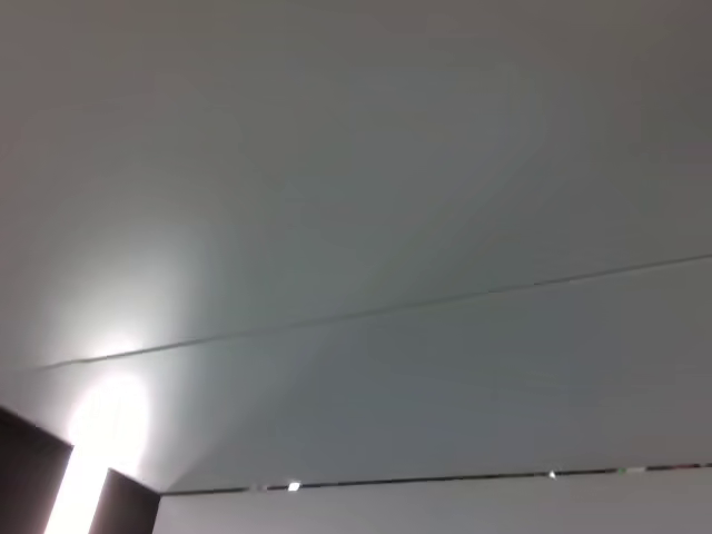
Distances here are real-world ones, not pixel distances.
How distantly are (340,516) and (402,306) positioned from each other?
1.635 feet

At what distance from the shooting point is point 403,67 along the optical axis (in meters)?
0.38

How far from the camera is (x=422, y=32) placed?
36.3cm

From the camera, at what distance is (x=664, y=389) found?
0.65 metres

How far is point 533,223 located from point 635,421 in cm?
35.0

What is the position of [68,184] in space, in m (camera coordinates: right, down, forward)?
(-0.217, -0.062, 0.500)

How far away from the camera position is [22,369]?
0.78 metres

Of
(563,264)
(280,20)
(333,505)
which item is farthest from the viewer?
(333,505)

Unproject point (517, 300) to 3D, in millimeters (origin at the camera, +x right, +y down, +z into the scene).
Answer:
(128, 27, 559)

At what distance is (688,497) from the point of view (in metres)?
0.79

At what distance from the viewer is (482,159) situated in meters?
0.43

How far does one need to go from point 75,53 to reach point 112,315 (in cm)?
31.4

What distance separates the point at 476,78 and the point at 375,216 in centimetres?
14.0

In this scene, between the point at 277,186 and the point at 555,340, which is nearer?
the point at 277,186

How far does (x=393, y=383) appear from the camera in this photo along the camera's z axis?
27.86 inches

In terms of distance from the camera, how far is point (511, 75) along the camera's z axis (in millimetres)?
378

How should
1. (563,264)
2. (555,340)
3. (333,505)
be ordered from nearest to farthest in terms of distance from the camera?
(563,264) < (555,340) < (333,505)

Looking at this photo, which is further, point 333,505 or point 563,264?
point 333,505

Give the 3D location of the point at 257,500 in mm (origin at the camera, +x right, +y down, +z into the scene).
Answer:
(-162, 355, 1039)

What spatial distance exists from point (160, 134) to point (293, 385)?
14.51 inches

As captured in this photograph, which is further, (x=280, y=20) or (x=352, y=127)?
(x=352, y=127)

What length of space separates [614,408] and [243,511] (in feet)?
1.99

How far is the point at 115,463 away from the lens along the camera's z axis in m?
1.02
